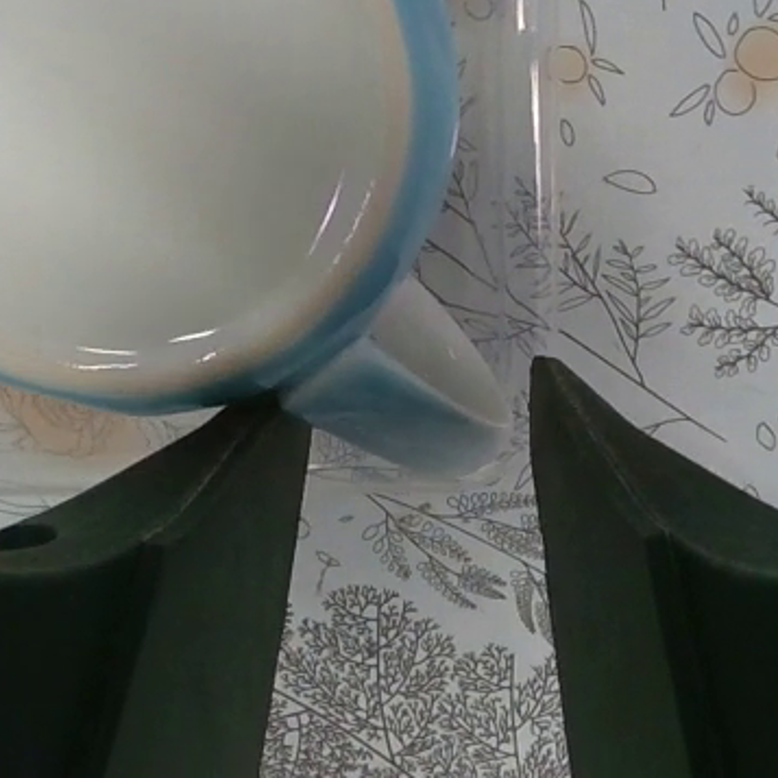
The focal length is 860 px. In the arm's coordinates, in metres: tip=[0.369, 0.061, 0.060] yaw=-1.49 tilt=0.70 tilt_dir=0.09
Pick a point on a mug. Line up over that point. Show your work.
Mug: pixel (123, 96)
Going straight down, the gripper lands at: (417, 374)
Error right in the image ≈ -0.032 m
Error up in the image ≈ 0.047 m
Image right, in the arm's axes = (cos(yaw), sin(yaw)) = (cos(-1.49), sin(-1.49)) = (0.081, -0.997)
Image up, in the arm's axes = (-sin(yaw), cos(yaw)) = (0.997, 0.081)
Move = error right × image right + error up × image up = -0.032 × (0.081, -0.997) + 0.047 × (0.997, 0.081) = (0.044, 0.036) m
Target = tip + move = (0.369, 0.061) + (0.044, 0.036) = (0.413, 0.097) m
Distance to move = √(0.044² + 0.036²) = 0.057 m
Lined up before the move (within 0.02 m)? 0.057 ≥ 0.02, so no
